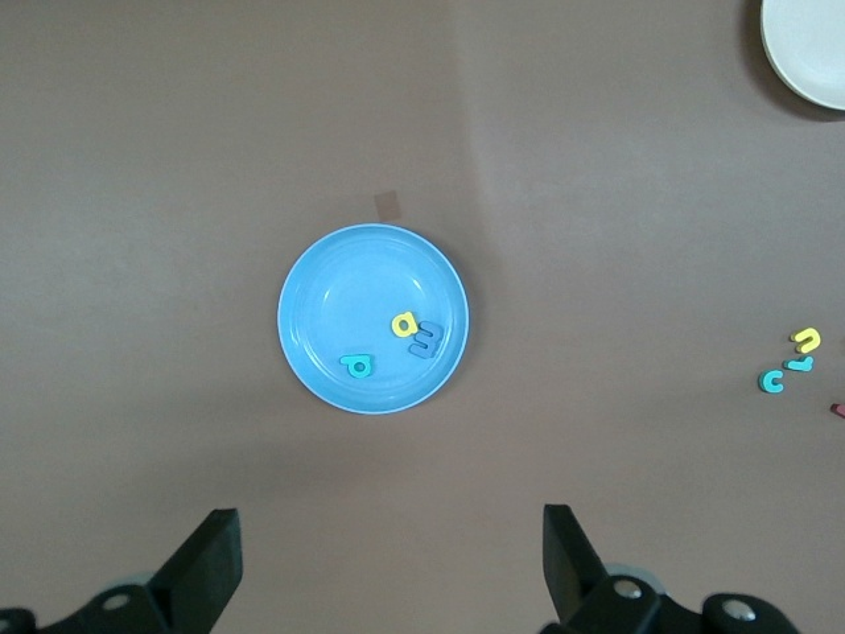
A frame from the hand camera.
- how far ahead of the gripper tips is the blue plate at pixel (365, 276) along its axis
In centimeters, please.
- Around 39.1 centimeters
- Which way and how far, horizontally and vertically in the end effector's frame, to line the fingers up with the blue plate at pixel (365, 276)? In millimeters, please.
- 56 millimeters to the left and 77 millimeters up
